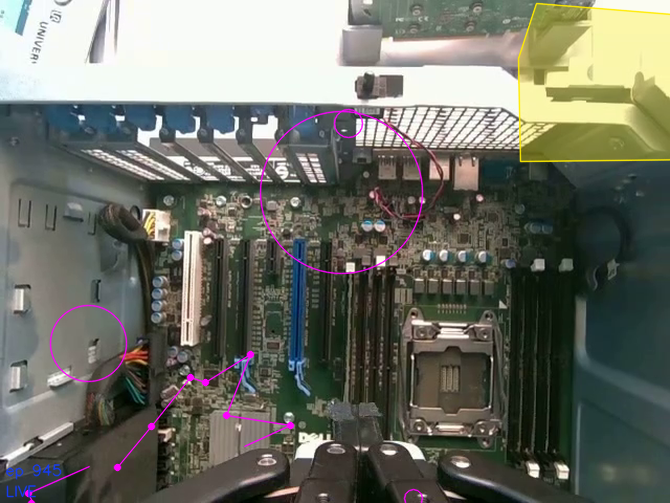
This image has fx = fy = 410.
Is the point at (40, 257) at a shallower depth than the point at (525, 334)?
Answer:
yes
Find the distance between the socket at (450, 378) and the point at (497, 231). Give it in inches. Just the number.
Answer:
4.6
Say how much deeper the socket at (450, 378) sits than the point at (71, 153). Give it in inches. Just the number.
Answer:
2.9
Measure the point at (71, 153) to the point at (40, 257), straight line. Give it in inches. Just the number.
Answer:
2.5
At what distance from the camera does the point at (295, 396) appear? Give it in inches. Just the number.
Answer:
12.5
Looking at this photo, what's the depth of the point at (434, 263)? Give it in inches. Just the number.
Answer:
12.4
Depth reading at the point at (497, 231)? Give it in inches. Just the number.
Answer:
12.3
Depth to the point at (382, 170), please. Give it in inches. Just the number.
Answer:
11.9
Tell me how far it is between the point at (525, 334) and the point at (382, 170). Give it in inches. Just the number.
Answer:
6.4
